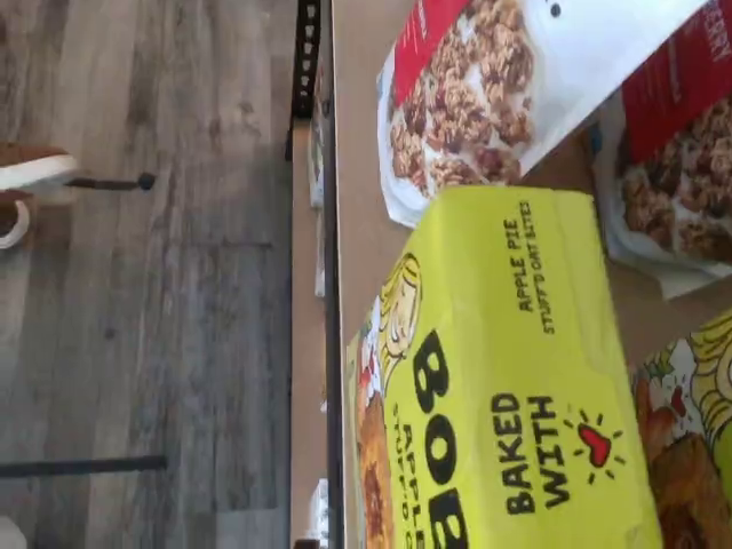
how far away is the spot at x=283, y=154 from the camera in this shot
Estimated at 48.8in.
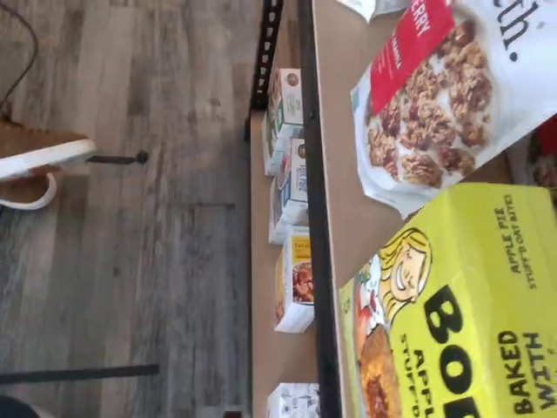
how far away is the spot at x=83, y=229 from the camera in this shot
Estimated at 43.6in.
